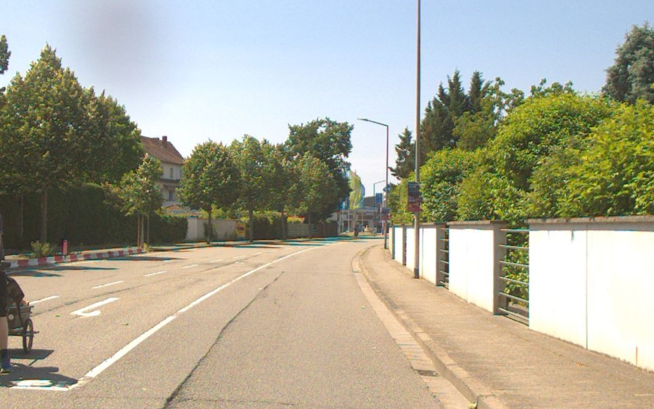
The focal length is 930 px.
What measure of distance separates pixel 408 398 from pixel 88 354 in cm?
414

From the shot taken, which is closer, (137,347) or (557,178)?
(137,347)

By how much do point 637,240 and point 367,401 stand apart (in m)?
3.73

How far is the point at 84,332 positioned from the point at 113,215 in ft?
159

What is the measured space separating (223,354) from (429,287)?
12569mm

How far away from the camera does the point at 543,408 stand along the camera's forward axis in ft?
26.5

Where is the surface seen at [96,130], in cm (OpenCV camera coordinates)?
(-1047, -320, 4213)

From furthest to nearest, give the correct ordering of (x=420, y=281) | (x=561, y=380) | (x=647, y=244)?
(x=420, y=281), (x=647, y=244), (x=561, y=380)

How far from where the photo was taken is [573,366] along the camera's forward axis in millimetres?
10307

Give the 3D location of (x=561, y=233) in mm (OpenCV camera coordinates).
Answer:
(3158, 376, 12780)

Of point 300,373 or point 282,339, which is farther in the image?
point 282,339

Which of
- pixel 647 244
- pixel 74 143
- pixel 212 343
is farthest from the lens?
pixel 74 143

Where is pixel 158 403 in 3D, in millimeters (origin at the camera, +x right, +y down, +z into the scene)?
(-1490, 1682, 8204)

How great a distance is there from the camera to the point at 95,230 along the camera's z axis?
57025 millimetres

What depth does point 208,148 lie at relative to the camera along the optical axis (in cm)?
6774

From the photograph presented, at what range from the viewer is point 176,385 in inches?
358

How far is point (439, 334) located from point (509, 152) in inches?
171

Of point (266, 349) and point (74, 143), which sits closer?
point (266, 349)

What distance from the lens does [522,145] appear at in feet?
53.7

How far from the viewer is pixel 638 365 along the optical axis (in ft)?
33.8

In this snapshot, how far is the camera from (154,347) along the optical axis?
11.8m

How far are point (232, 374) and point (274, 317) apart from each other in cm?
636

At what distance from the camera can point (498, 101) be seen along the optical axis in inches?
2916
